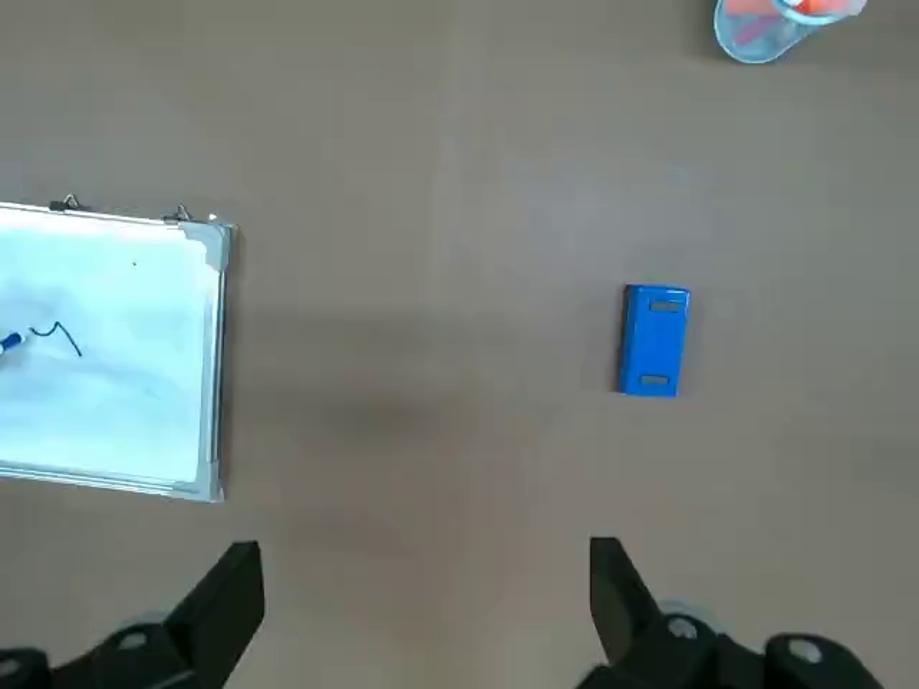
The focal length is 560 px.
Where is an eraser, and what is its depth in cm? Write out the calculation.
Position in the image: (656, 340)
Edge pixels: (648, 397), (657, 284)
Size in pixels = sqrt((657 - 648)**2 + (397 - 284)**2) = 113 px
True size ~ 11.1 cm
Distance = focal length * true size / size in pixels = 560 * 11.1 / 113 = 55.0 cm
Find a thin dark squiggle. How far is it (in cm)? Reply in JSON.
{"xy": [58, 325], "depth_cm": 58.1}
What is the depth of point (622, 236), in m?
0.558
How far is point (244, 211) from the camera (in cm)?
56.9
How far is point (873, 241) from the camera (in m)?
0.549
